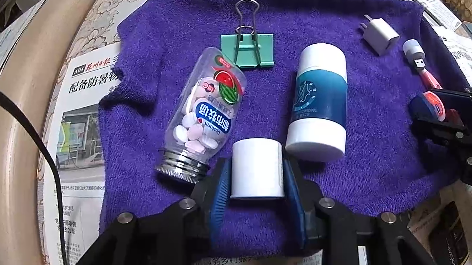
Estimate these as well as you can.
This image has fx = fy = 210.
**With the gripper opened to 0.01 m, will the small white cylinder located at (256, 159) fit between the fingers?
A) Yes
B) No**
B

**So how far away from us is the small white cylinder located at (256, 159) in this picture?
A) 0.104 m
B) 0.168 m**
A

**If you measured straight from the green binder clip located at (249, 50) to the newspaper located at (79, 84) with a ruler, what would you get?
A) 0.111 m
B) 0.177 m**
B

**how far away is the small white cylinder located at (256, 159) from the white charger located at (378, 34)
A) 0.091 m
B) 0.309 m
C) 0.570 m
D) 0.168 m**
D

